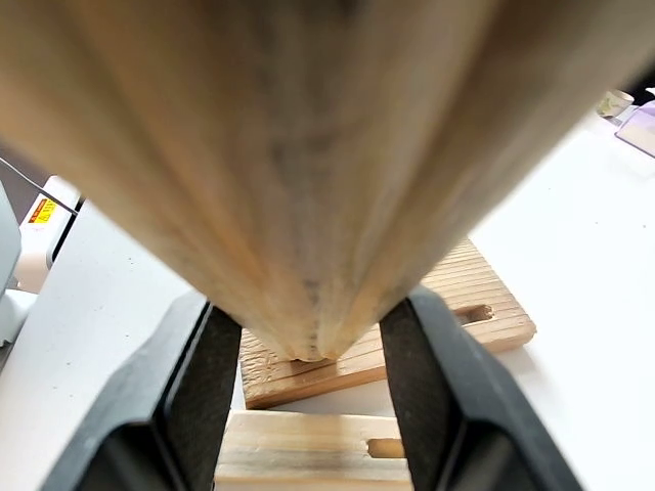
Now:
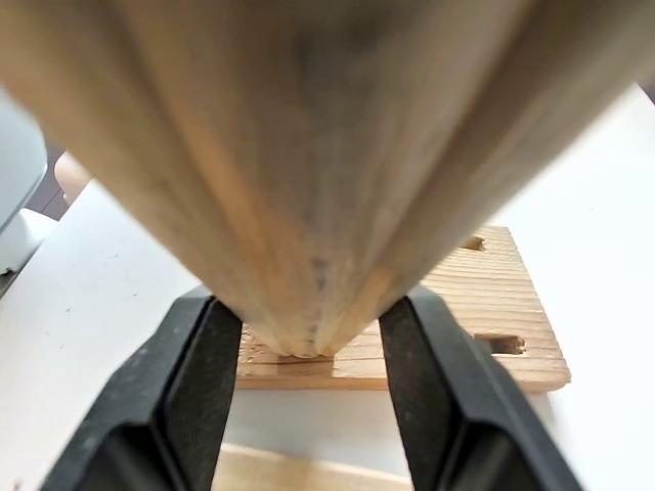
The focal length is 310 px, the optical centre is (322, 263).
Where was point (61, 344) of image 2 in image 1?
[74, 394]
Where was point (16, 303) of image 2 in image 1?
[21, 372]
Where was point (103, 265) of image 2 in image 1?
[93, 320]
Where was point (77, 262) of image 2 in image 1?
[67, 324]
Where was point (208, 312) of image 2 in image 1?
on the gripper
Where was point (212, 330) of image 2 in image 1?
on the gripper
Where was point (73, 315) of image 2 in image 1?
[77, 368]
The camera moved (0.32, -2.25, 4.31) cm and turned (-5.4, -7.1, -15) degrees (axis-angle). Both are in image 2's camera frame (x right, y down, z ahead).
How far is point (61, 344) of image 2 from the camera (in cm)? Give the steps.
Same point in image 1: (74, 394)
Lens distortion: small
With the camera's turn undone = (74, 394) rotated by (5.4, 7.1, 15) degrees = (118, 296)
Shift in x = 118 - 61 = 57 px
Pixels from centre = 118 - 322 = -204 px
Depth = (focal length * move right - pixels from centre * move ahead) / shift = (310 * 0.32 - (-204) * 4.31) / 57 = (99.2 - (-879.24)) / 57 = 978.44 / 57 = 17.2 cm
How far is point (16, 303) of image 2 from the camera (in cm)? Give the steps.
Same point in image 1: (21, 372)
Lens distortion: small
With the camera's turn undone = (21, 372) rotated by (5.4, 7.1, 15) degrees = (80, 265)
Shift in x = 80 - 16 = 64 px
Pixels from centre = 80 - 322 = -242 px
Depth = (focal length * move right - pixels from centre * move ahead) / shift = (310 * 0.32 - (-242) * 4.31) / 64 = (99.2 - (-1043.02)) / 64 = 1142.22 / 64 = 17.8 cm
